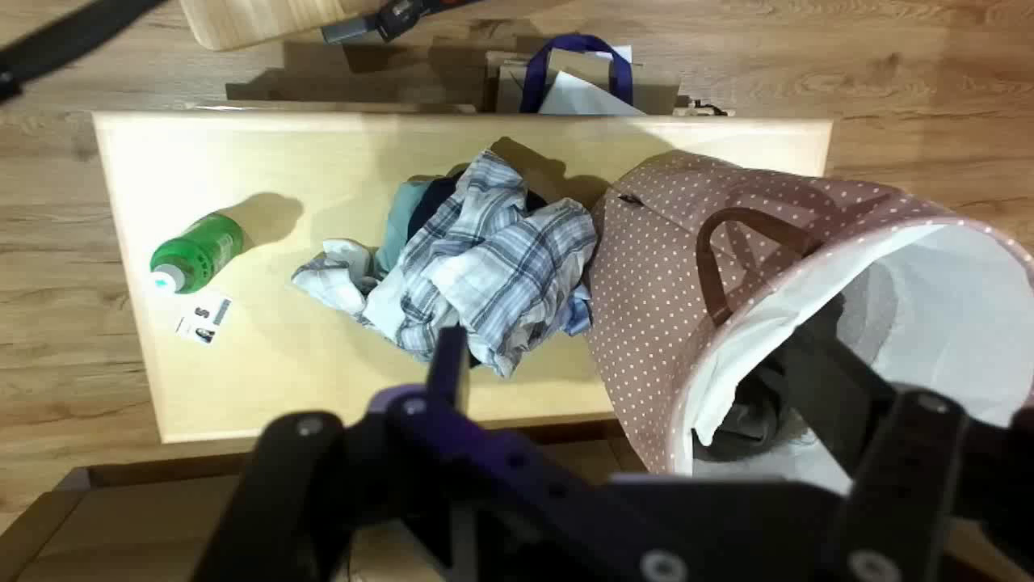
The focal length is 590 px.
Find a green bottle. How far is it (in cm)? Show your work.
Position in the image: (191, 255)
Edge pixels: (183, 233), (212, 278)
Size in pixels = sqrt((212 - 183)^2 + (278 - 233)^2) = 54 px
Physical size ≈ 6.4 cm
Depth = focal length * physical size / size in pixels = 590 * 6.4 / 54 = 69.9 cm
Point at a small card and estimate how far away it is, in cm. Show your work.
Position in the image: (206, 305)
Edge pixels: (195, 341), (211, 290)
Size in pixels = sqrt((211 - 195)^2 + (341 - 290)^2) = 53 px
Physical size ≈ 8.3 cm
Depth = focal length * physical size / size in pixels = 590 * 8.3 / 53 = 92.4 cm
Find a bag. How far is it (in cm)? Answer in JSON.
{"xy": [737, 243], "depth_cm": 57.6}
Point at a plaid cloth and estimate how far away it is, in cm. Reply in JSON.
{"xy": [493, 259], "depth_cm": 73.3}
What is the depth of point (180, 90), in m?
1.232
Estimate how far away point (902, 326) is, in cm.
72.1
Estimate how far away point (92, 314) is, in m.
1.392
